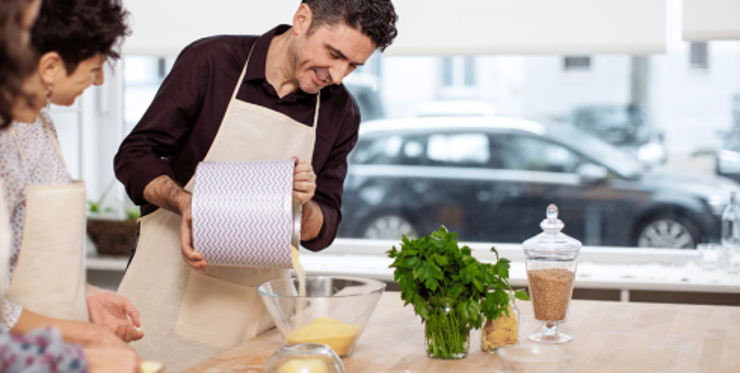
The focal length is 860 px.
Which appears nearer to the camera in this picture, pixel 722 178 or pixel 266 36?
pixel 266 36

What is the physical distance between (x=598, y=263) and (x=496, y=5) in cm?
108

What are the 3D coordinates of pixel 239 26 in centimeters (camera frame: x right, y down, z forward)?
(-52, -64, 343)

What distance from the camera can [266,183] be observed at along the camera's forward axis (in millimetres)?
1673

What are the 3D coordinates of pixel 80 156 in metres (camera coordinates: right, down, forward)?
(-1.25, -0.13, 3.68)

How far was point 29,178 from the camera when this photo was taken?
148cm

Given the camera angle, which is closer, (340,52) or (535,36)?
(340,52)

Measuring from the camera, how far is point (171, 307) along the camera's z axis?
6.92 ft

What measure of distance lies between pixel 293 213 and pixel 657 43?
6.53 ft

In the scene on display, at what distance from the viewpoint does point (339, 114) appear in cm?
220

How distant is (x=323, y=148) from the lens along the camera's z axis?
7.13 ft

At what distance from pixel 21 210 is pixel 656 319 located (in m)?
1.49

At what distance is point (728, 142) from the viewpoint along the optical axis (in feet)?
11.1

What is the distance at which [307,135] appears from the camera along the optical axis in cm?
213

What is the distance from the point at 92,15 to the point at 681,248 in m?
2.78

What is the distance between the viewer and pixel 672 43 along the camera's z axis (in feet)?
11.0

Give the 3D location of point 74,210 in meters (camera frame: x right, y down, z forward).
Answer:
(-0.52, 0.04, 1.50)

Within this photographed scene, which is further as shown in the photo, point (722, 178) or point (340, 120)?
point (722, 178)

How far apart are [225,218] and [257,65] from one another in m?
0.55

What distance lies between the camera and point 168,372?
2137 millimetres

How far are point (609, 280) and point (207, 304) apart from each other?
1.53 meters
